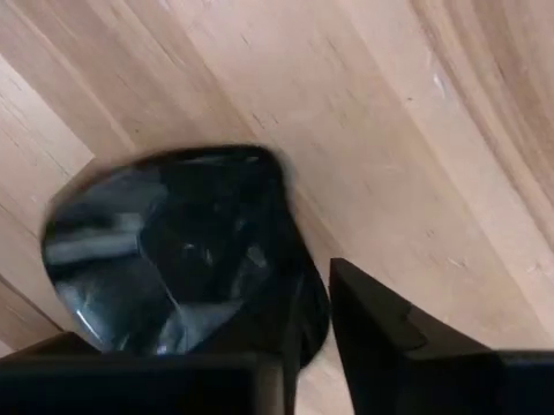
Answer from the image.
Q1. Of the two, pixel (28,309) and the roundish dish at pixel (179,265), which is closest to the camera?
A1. roundish dish at pixel (179,265)

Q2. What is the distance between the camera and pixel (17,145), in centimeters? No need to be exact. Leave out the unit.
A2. 13

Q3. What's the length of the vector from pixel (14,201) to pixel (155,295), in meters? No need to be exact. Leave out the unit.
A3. 0.08

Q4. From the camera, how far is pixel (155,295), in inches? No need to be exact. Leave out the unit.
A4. 5

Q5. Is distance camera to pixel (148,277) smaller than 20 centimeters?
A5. Yes.

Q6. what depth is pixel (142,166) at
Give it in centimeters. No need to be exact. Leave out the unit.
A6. 12

